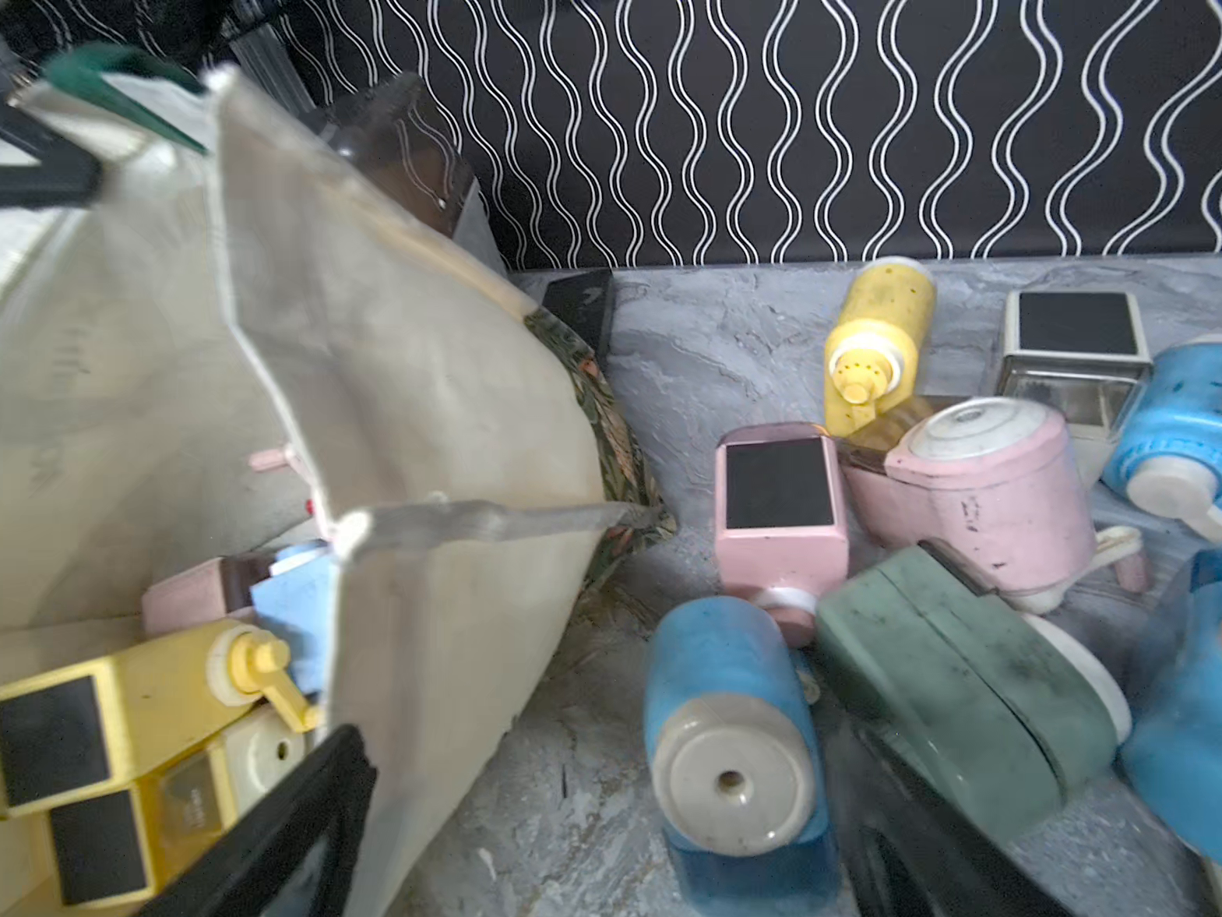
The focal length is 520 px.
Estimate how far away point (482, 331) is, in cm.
19.5
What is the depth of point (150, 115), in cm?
17.7
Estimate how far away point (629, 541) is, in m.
0.271
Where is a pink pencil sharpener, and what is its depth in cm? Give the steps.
Pixel: (779, 492)
Edge pixels: (716, 535), (847, 535)
Size in pixels = 847 - 716 = 131 px
Real size: about 5.2 cm
Distance = focal length * real size / size in pixels = 520 * 5.2 / 131 = 20.6 cm
